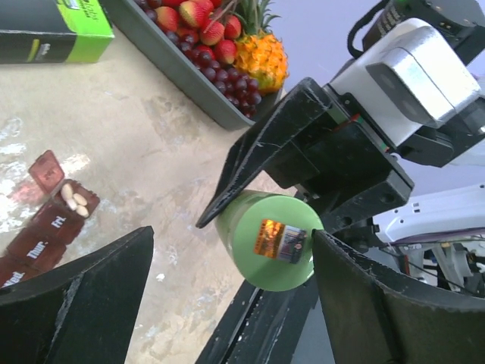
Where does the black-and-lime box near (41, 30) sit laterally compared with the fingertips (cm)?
18.6 cm left
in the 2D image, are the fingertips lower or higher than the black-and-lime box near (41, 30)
lower
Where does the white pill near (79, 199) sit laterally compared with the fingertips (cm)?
15.8 cm left
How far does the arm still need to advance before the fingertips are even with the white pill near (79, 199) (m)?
0.105 m
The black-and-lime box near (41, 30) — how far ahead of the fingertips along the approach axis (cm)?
21.4 cm
